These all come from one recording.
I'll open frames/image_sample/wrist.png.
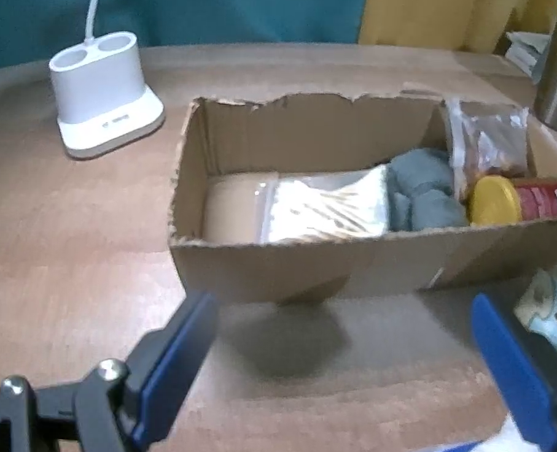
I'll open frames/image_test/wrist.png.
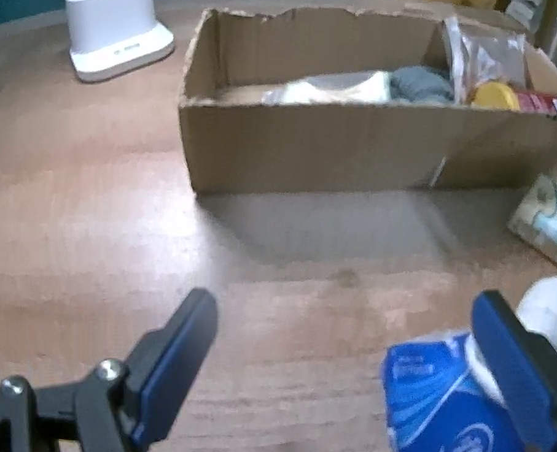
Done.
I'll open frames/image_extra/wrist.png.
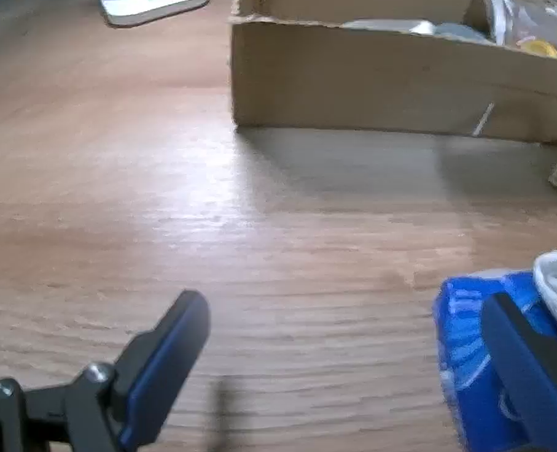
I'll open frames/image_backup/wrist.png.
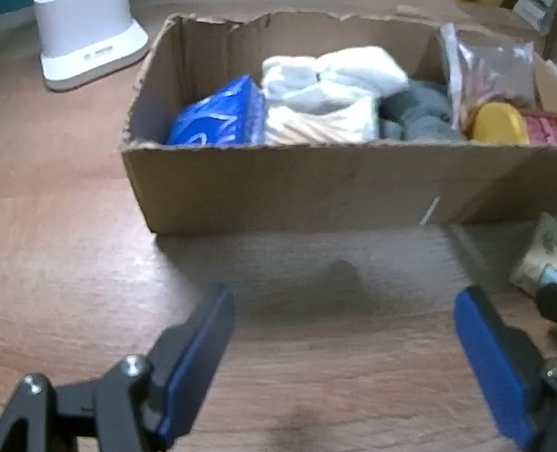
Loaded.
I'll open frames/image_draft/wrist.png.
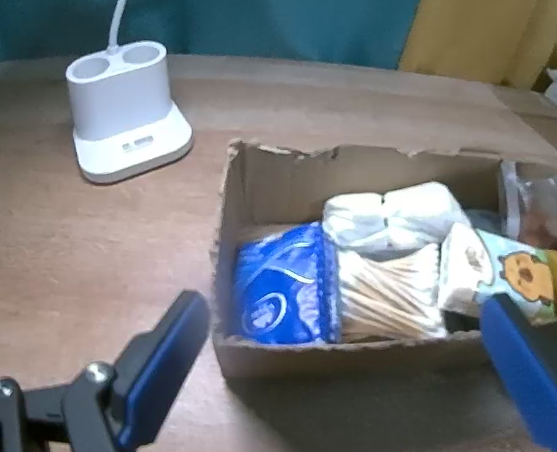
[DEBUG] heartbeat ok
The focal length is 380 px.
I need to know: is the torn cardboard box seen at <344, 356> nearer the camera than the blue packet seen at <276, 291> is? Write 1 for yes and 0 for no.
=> 1
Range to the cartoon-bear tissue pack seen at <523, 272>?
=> Roughly 0.165 metres.
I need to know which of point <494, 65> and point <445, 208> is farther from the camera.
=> Point <494, 65> is deeper.
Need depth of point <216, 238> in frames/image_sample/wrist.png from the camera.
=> Depth: 0.245 metres.
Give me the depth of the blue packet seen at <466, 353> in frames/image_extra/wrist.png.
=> Close to 0.117 metres.
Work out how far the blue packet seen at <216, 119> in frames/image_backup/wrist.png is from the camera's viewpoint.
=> Estimated at 0.181 metres.
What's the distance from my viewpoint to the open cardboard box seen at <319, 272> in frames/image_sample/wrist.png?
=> I'd estimate 0.185 metres.
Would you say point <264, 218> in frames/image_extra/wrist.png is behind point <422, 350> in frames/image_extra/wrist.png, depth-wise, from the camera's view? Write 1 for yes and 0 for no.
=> 1
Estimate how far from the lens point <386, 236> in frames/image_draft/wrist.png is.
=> Roughly 0.210 metres.
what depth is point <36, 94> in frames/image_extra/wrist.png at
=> I'd estimate 0.227 metres.
